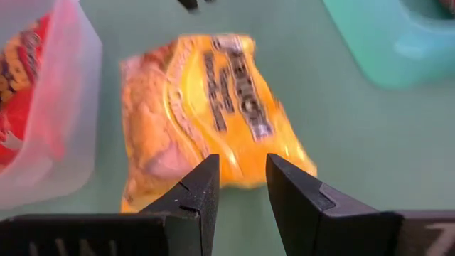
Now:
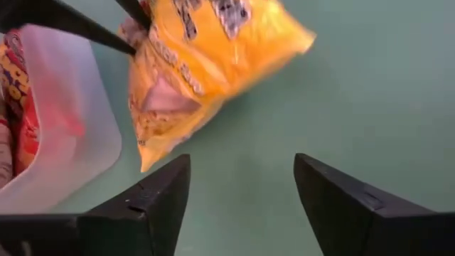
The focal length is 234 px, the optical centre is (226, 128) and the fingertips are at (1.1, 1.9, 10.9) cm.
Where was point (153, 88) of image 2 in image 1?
[163, 154]
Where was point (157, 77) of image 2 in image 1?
[169, 144]
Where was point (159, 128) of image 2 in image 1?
[153, 190]
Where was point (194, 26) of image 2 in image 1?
[225, 124]
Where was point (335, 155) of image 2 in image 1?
out of view
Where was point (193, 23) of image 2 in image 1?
[224, 122]
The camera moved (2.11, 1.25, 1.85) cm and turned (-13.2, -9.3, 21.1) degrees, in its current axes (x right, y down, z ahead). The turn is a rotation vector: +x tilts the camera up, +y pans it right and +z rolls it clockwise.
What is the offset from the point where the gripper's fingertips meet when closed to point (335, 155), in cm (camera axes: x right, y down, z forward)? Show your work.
Match in image 1: out of view, so can't triangulate
Estimated depth ≈ 12.6 cm
Right of the camera = (x - centre x) × depth / focal length = (335 - 226) × 12.6 / 234 = 5.9 cm
Down from the camera = (y - centre y) × depth / focal length = (155 - 128) × 12.6 / 234 = 1.5 cm
Offset = (right, down, depth) - fingertips = (5.9, 1.5, 12.6) - (1.1, 1.9, 10.9) = (4.8, -0.4, 1.7) cm
Is that point where the fingertips would close? no
